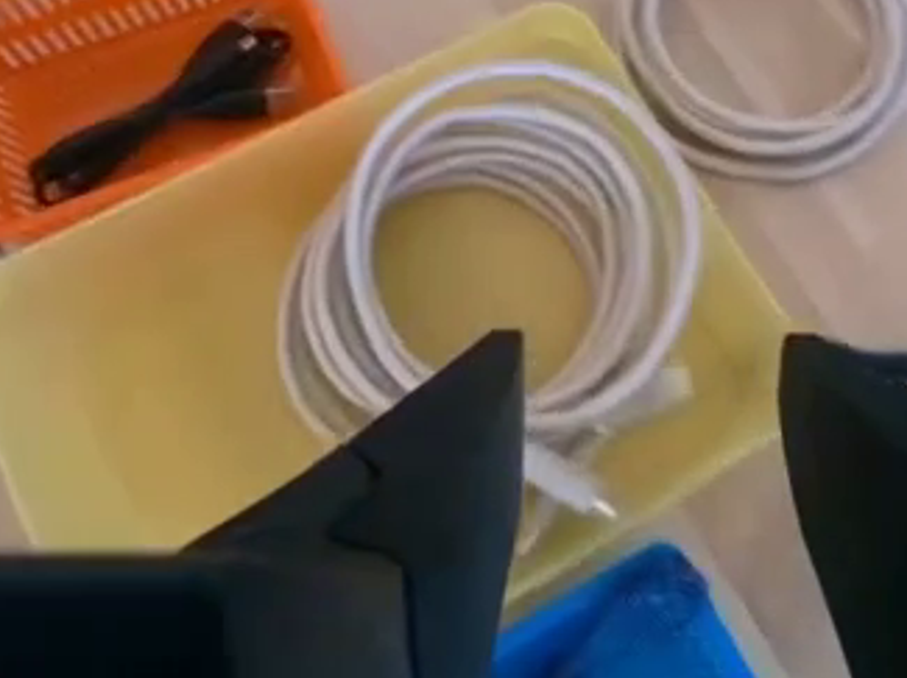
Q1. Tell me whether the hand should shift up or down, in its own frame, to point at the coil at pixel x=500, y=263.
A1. down

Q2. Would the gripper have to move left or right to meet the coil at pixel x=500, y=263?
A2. left

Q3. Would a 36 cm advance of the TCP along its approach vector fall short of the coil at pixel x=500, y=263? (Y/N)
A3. N

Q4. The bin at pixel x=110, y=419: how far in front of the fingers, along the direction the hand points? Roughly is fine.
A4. approx. 21 cm

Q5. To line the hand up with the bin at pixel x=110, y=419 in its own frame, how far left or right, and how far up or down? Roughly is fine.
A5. left: 20 cm; down: 15 cm

